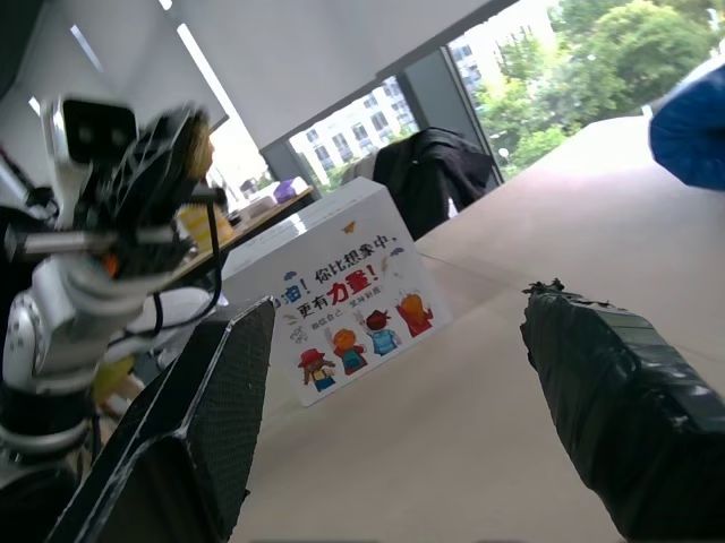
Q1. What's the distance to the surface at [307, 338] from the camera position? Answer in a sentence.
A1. It's about 17.0 inches away.

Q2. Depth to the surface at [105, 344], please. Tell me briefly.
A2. Maybe 11.6 inches.

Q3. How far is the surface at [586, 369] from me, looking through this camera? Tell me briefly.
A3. 3.0 inches.

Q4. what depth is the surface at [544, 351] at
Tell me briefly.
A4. Estimated at 3.7 inches.

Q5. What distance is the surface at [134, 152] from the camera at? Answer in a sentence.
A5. The depth is 8.8 inches.

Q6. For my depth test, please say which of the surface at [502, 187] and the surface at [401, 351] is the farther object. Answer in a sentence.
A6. The farther one is the surface at [502, 187].

